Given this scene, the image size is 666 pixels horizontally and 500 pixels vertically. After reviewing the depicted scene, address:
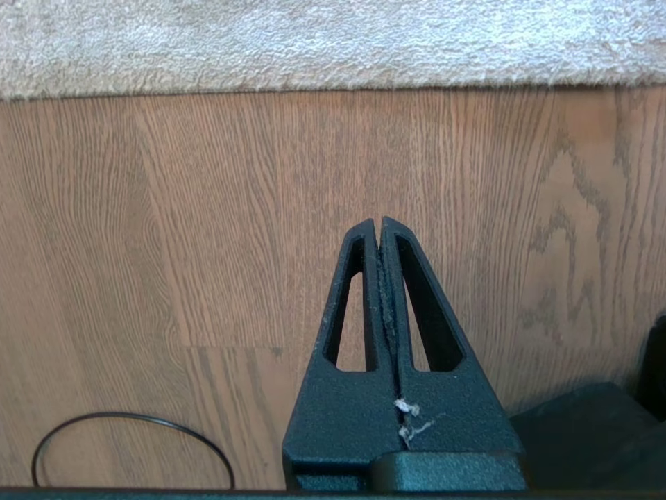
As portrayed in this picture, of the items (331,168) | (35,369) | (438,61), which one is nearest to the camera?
(438,61)

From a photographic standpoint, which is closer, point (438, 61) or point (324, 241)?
point (438, 61)

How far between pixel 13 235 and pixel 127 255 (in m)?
0.124

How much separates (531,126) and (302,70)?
21.5cm

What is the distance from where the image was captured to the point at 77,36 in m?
0.391

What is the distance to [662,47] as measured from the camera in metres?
0.363

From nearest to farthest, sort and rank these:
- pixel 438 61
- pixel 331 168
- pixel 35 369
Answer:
pixel 438 61, pixel 331 168, pixel 35 369

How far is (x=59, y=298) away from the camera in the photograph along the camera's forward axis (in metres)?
0.514

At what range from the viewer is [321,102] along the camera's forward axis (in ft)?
1.355

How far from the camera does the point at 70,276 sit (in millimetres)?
500

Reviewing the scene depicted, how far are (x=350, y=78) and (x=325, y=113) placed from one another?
0.040m

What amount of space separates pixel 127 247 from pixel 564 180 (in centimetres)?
45.1

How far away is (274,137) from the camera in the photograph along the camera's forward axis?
428 millimetres

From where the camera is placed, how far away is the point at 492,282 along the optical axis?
1.571 ft

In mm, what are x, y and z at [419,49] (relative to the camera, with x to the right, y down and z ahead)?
(73, -169, 381)

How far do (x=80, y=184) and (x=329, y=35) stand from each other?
287 millimetres

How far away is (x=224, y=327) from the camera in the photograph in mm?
517

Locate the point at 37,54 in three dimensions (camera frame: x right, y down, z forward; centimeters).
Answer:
(-26.1, -17.2, 39.9)

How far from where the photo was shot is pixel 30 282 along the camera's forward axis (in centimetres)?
50.8

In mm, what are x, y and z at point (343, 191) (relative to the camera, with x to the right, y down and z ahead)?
(10, -57, 446)

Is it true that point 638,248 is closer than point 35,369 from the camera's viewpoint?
Yes

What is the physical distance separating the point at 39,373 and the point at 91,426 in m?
0.098
